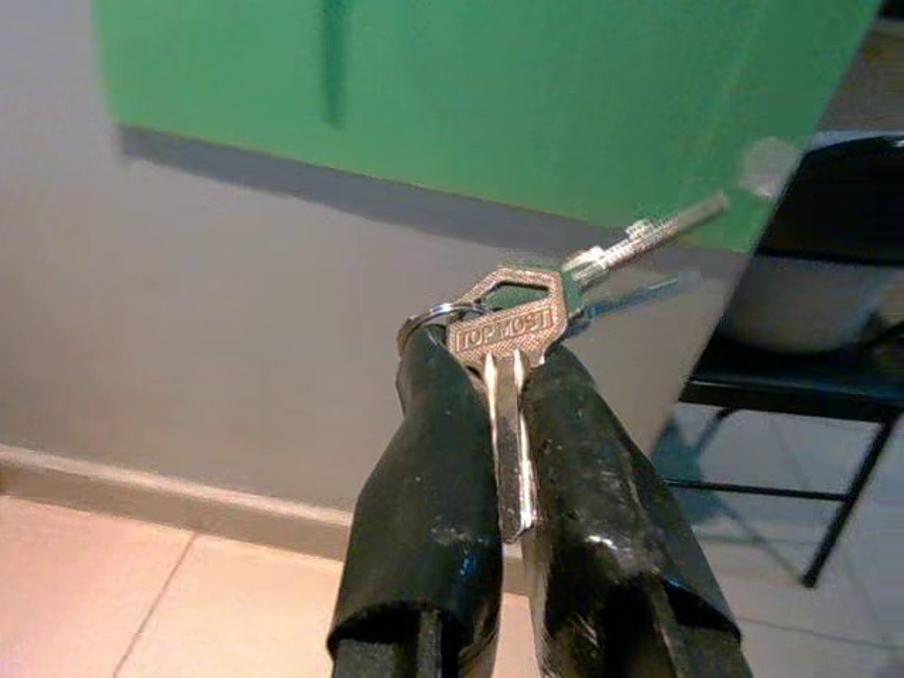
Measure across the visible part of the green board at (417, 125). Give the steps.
True span ≈ 60.4 cm
Edges: (123, 125), (814, 125)
Apparent span = 814 − 123 = 691 px
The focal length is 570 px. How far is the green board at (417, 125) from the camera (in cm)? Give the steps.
Depth = focal length × true span / apparent span = 570 × 60.4 / 691 = 49.8 cm
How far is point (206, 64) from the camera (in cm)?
49.7
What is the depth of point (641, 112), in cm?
46.7
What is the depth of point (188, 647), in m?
0.732
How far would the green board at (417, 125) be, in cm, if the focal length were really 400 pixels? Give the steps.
Depth = focal length × true span / apparent span = 400 × 60.4 / 691 = 35.0 cm
